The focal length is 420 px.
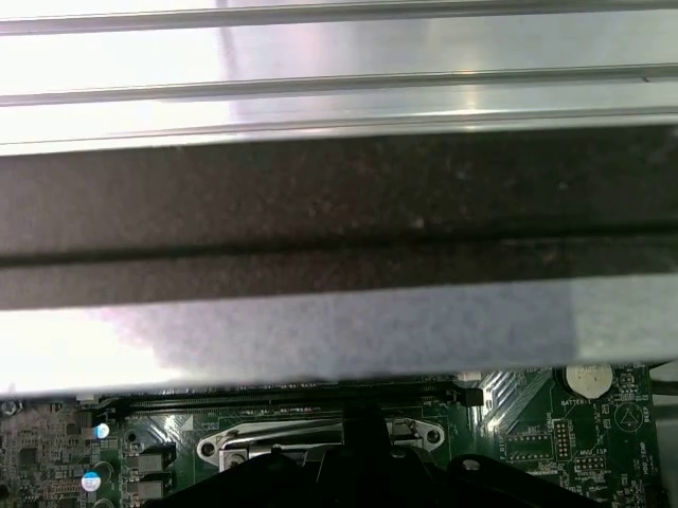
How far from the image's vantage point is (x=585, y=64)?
0.21 metres

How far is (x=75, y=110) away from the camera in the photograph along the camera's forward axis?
0.21 m

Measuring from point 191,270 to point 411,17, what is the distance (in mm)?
226

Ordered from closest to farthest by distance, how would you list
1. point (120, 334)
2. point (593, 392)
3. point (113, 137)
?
1. point (120, 334)
2. point (593, 392)
3. point (113, 137)

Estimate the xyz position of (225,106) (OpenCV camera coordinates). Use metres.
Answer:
(-0.057, -0.077, 0.210)

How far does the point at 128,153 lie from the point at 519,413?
18.7cm

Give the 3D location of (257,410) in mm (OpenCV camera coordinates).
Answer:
(-34, 63, 175)

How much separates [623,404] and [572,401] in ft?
0.07

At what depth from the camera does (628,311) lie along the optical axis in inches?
1.28

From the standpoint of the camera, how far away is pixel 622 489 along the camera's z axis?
17.5cm

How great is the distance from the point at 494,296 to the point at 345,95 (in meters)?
0.20

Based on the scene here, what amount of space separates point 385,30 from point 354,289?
8.60 inches

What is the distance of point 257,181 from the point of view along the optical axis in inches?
1.23

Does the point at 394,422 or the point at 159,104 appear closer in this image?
the point at 394,422

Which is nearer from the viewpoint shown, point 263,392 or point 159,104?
point 263,392

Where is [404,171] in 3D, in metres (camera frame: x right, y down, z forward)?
(0.005, -0.007, 0.031)

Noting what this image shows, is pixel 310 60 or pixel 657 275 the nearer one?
pixel 657 275

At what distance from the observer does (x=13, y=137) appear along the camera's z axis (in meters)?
0.21

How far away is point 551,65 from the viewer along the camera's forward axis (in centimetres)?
21.4

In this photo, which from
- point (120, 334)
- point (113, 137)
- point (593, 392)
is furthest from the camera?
point (113, 137)

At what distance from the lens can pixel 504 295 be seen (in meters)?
0.03

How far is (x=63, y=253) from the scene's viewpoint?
31 mm

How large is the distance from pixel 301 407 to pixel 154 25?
0.20 metres
